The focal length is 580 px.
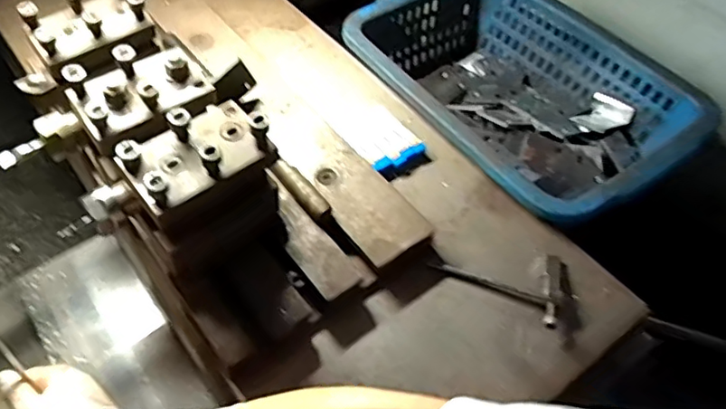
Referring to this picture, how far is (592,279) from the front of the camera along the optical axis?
49.8 cm

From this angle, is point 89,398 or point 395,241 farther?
point 395,241

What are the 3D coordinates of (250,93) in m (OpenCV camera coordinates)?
(-0.111, -0.109, 0.556)

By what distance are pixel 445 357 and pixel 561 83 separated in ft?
1.36

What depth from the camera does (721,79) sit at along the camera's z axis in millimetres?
784

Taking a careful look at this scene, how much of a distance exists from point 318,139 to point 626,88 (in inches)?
13.99

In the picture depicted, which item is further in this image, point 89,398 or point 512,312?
point 512,312

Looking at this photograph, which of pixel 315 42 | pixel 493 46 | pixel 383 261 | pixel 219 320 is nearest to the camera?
pixel 219 320

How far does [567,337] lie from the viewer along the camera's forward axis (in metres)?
0.46

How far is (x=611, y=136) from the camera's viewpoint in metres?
0.68

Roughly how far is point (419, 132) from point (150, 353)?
1.102ft

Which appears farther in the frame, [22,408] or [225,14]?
[225,14]

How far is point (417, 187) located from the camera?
541 mm

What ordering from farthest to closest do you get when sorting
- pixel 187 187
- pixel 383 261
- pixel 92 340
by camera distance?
pixel 92 340, pixel 383 261, pixel 187 187

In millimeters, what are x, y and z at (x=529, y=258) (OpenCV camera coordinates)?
(136, 44, 506)

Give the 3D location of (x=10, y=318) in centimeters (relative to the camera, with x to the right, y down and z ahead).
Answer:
(-35.1, 11.3, 54.4)

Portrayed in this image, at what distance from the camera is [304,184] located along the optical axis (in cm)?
48.4

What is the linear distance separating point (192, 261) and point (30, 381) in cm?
14.6

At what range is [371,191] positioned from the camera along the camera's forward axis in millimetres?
502

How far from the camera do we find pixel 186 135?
15.79 inches

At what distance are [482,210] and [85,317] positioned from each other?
397mm

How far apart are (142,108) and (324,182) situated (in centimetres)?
16.5

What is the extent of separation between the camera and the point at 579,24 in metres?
0.68
